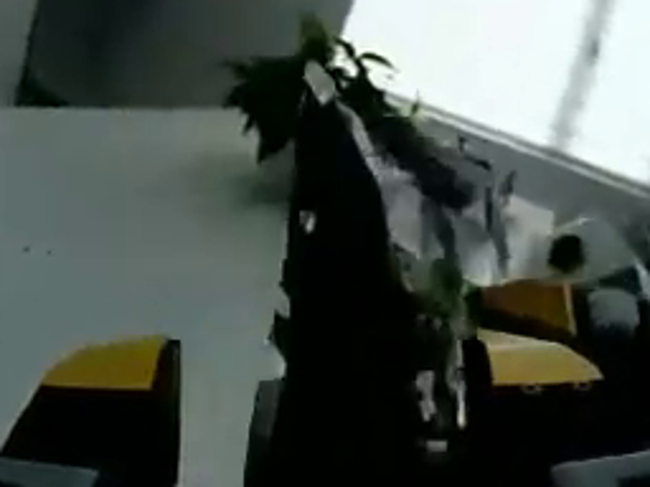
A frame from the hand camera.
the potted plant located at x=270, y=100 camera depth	106.9 cm
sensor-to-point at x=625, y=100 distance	213.0 cm
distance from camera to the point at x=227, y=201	102.4 cm
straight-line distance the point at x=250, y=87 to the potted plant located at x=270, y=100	6.3 cm
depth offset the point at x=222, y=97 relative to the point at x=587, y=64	61.5 cm
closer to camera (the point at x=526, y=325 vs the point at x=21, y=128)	the point at x=526, y=325
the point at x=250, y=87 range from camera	109.3 cm
